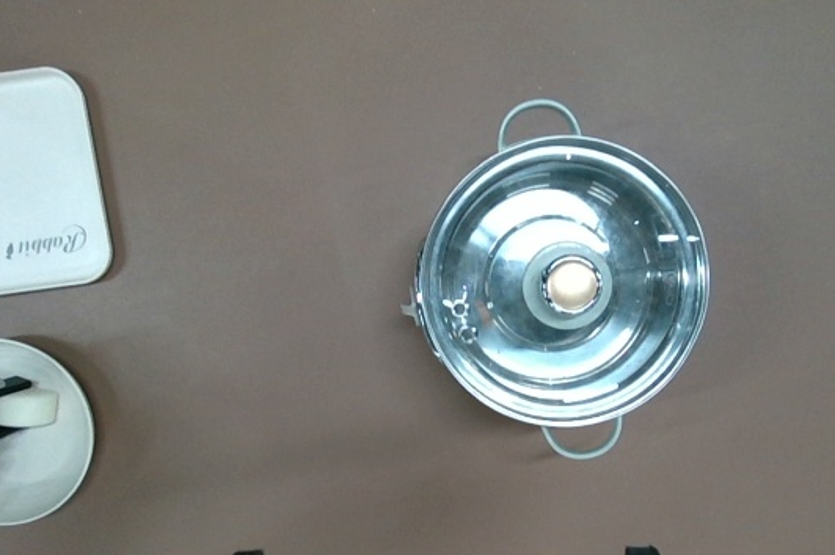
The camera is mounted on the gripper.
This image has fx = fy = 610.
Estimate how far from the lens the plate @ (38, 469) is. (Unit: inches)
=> 25.6 inches
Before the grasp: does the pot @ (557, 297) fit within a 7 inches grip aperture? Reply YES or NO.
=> NO
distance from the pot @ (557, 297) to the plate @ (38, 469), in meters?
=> 0.597 meters
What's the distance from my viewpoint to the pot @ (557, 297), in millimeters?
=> 462 millimeters
